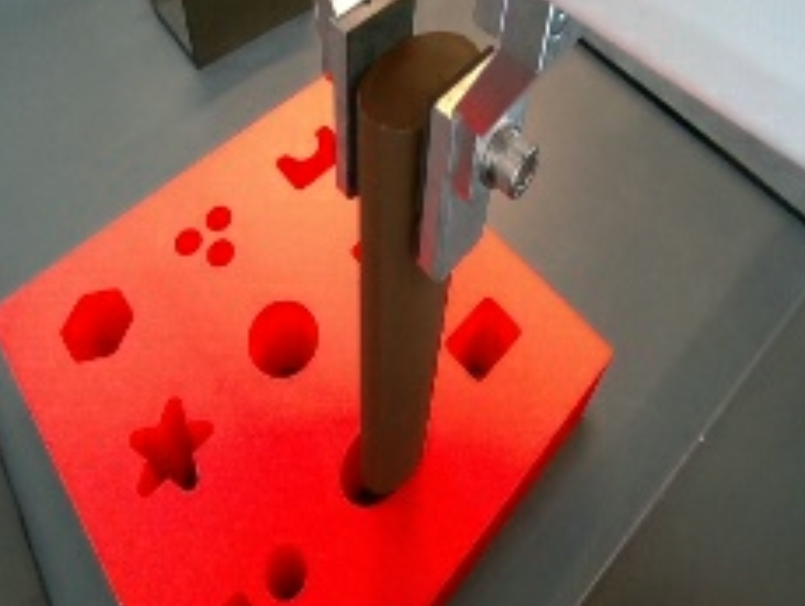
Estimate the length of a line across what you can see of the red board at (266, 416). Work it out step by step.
Actual size ≈ 23.3 cm
Edge pixels: (91, 240), (445, 595)
Size in the image = √((445 − 91)² + (595 − 240)²) = 501 px
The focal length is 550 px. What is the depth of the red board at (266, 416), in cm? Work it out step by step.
Depth = focal length × actual size / size in the image = 550 × 23.3 / 501 = 25.6 cm
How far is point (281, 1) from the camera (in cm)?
47.7
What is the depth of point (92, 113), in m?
0.429
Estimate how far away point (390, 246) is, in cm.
14.4
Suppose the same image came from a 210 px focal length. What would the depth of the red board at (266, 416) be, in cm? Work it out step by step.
Depth = focal length × actual size / size in the image = 210 × 23.3 / 501 = 9.8 cm
